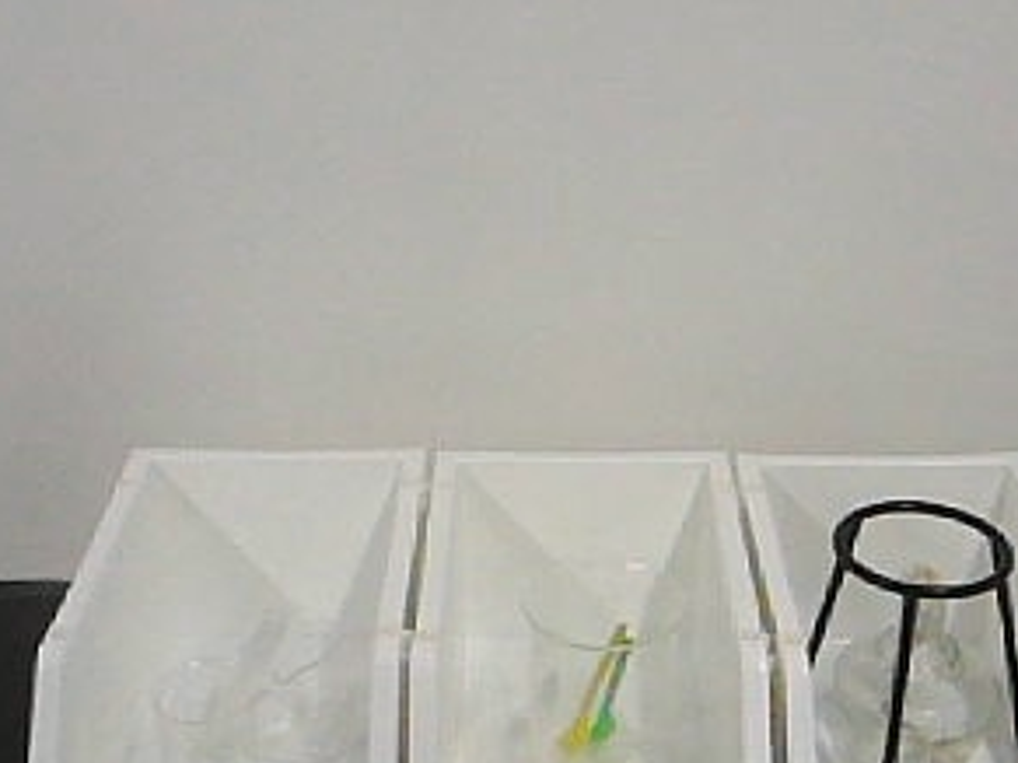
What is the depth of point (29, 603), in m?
0.99
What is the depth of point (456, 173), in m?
0.91
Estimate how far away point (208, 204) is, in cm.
90.5
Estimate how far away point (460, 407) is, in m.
0.96
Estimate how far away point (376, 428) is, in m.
0.96
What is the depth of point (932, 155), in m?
0.90
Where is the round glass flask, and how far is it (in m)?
(939, 743), 0.839 m
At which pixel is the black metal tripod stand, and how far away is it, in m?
(844, 544), 0.899 m
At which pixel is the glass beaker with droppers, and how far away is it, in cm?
(589, 642), 92.0 cm
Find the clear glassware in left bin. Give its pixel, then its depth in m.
(222, 719), 0.858 m
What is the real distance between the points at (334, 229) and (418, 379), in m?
0.10
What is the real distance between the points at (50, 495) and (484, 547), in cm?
25.9
